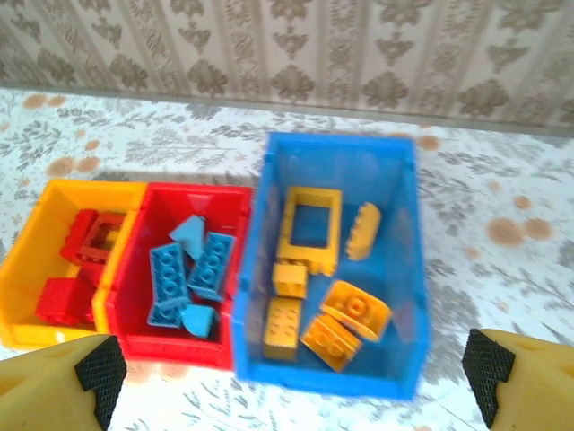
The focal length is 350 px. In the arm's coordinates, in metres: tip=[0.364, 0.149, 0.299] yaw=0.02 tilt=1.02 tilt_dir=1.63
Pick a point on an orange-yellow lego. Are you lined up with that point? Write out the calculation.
Orange-yellow lego: pixel (352, 305)
Spot straight below the gripper: (310, 416)
Offset right in the picture: about 0.046 m
Offset up in the picture: about 0.093 m
Picture right, in the arm's axes = (cos(yaw), sin(yaw)) = (cos(0.02), sin(0.02)) = (1.000, 0.020)
Picture up, in the arm's axes = (-sin(yaw), cos(yaw)) = (-0.020, 1.000)
Move = offset right * picture right + offset up * picture up = 0.046 * (1.000, 0.020) + 0.093 * (-0.020, 1.000) = (0.044, 0.094) m
Target = tip + move = (0.364, 0.149) + (0.044, 0.094) = (0.408, 0.243) m
Distance to move = sqrt(0.044^2 + 0.094^2) = 0.104 m
Lined up (within 0.02 m)? 0.104 >= 0.02, so no
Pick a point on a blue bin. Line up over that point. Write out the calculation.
Blue bin: pixel (373, 170)
Spot straight below the gripper: (310, 416)
Offset right in the picture: about 0.082 m
Offset up in the picture: about 0.231 m
Picture right, in the arm's axes = (cos(yaw), sin(yaw)) = (cos(0.02), sin(0.02)) = (1.000, 0.020)
Picture up, in the arm's axes = (-sin(yaw), cos(yaw)) = (-0.020, 1.000)
Move = offset right * picture right + offset up * picture up = 0.082 * (1.000, 0.020) + 0.231 * (-0.020, 1.000) = (0.077, 0.233) m
Target = tip + move = (0.364, 0.149) + (0.077, 0.233) = (0.441, 0.382) m
Distance to move = sqrt(0.077^2 + 0.233^2) = 0.245 m
Lined up before moving (within 0.02 m)? 0.245 >= 0.02, so no
